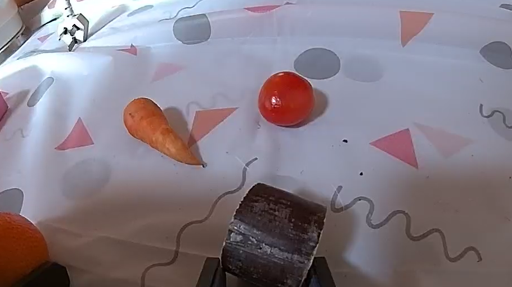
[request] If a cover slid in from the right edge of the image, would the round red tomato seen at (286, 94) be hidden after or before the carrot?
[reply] before
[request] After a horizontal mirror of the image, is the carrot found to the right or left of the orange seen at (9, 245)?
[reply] left
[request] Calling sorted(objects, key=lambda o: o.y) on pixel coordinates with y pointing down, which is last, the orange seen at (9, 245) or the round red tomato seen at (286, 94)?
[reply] the orange
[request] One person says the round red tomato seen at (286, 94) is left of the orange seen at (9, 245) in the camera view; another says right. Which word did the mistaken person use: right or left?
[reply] left
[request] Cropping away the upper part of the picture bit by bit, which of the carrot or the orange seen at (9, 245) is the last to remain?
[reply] the orange
